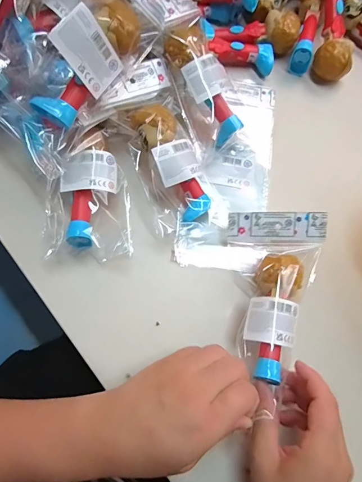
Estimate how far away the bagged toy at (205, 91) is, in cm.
36.5
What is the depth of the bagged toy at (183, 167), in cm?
34.4
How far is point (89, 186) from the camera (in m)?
0.308
